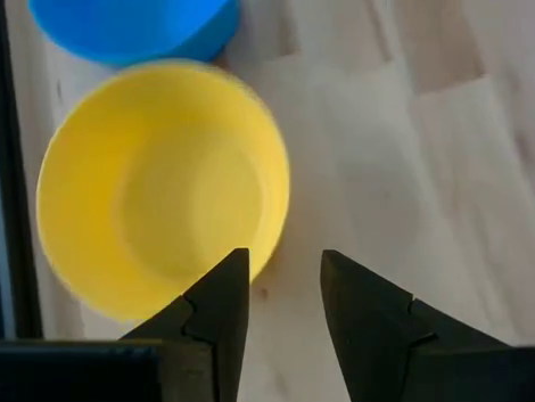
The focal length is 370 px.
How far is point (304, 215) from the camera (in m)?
0.197
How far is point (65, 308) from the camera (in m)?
0.212
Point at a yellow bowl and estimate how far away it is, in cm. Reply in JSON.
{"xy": [163, 183], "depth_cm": 20.9}
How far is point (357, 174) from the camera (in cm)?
19.5
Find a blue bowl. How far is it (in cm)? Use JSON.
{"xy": [120, 32], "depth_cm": 22.6}
